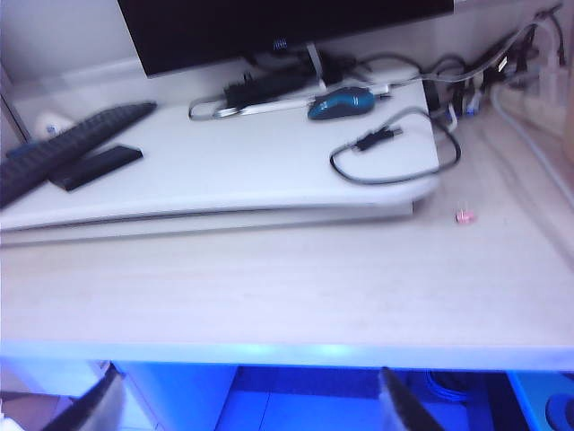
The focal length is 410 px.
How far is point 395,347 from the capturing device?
29.9 cm

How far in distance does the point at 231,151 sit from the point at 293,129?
0.093m

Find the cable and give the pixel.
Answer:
[378, 137]

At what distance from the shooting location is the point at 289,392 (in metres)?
1.139

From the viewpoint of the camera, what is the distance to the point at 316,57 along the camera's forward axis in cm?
72.6

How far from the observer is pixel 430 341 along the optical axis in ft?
0.970

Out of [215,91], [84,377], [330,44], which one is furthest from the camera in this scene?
[215,91]

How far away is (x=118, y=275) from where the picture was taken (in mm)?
461

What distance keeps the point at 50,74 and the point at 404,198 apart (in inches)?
36.02

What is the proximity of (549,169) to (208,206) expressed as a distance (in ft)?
1.233

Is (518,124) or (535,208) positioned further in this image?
(518,124)

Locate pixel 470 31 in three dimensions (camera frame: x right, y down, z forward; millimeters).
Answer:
(304, -311, 700)

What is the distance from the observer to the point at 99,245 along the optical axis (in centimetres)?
52.9

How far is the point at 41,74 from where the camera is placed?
943 millimetres

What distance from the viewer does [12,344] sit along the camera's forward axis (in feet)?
1.329

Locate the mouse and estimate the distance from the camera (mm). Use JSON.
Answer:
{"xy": [340, 103], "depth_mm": 553}

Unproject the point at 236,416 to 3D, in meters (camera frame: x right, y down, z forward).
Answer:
(-0.153, 0.554, 1.126)

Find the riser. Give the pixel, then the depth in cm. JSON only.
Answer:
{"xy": [269, 171], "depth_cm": 47.1}

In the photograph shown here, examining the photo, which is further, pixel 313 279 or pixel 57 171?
pixel 57 171

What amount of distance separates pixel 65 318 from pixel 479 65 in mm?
699
